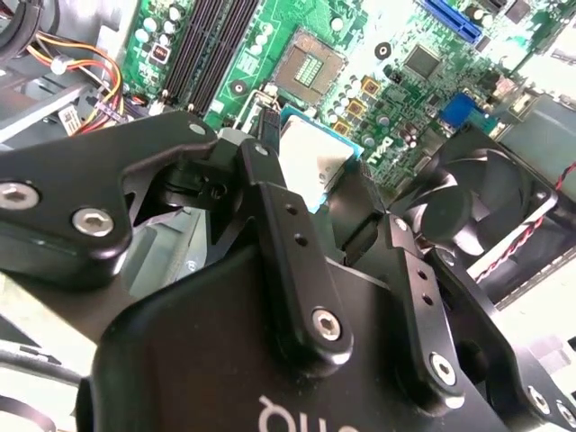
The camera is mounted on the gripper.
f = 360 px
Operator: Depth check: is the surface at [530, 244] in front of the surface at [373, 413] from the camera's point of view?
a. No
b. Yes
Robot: a
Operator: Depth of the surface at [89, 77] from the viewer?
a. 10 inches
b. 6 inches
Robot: a
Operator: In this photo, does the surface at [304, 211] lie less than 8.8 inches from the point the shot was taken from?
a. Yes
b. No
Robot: a
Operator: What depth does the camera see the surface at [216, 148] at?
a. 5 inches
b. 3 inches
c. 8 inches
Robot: a
